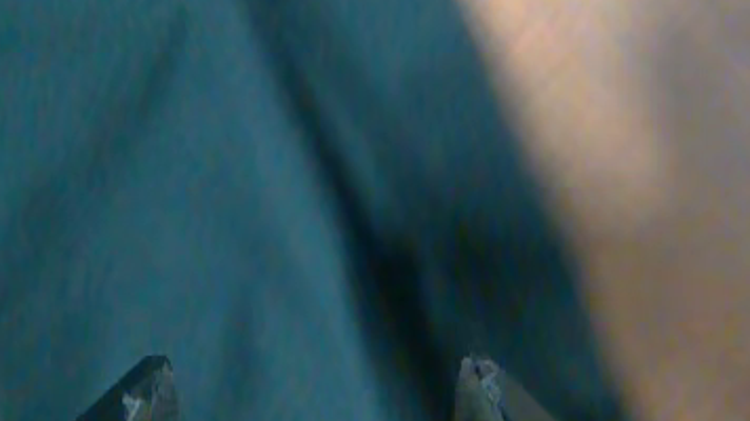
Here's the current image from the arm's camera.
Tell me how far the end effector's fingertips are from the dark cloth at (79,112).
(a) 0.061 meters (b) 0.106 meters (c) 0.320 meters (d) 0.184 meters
(b) 0.106 meters

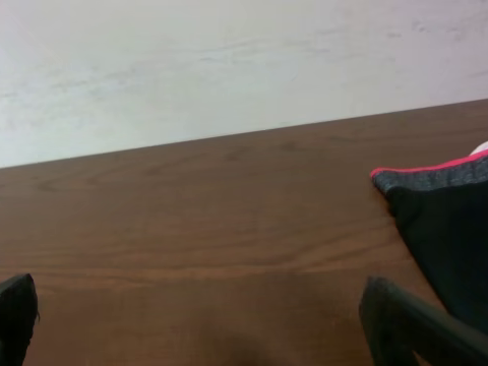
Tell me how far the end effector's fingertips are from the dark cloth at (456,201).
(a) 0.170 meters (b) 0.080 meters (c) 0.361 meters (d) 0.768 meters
(c) 0.361 meters

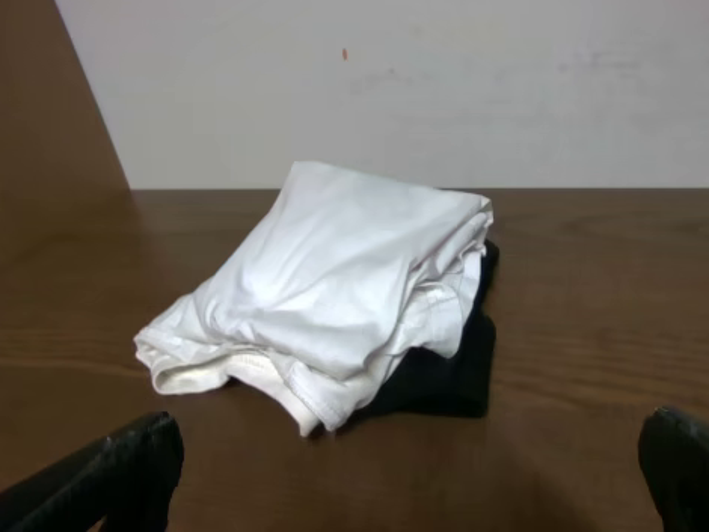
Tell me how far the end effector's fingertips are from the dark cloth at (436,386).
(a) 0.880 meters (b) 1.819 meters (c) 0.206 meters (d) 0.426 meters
(c) 0.206 meters

